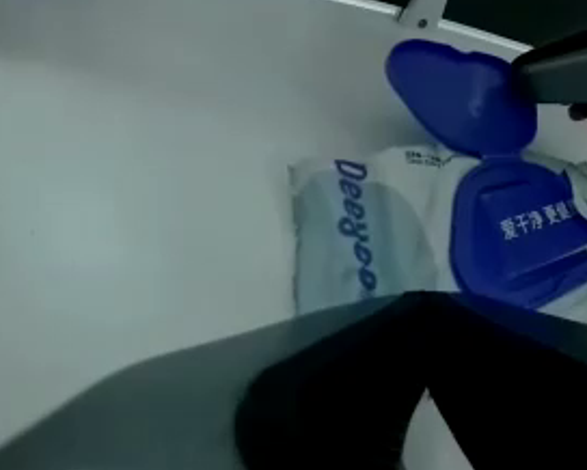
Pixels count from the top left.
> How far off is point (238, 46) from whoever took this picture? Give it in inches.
8.0 inches
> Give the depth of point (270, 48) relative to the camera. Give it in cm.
20.8 centimeters
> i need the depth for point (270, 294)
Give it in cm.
14.0 centimeters
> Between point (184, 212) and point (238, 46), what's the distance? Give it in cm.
12.5 centimeters
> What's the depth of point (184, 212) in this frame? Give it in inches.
5.9 inches
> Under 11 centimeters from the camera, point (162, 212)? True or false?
false
